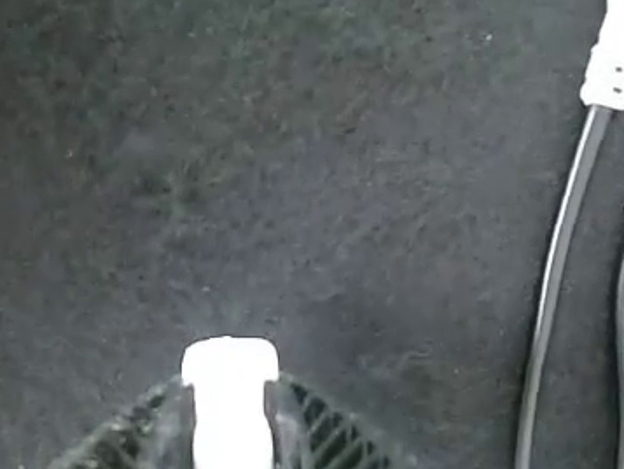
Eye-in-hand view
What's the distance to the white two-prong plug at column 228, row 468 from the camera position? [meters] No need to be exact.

0.12 m

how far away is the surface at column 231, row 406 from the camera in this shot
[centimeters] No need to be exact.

12 cm

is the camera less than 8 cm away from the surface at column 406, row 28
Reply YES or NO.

NO

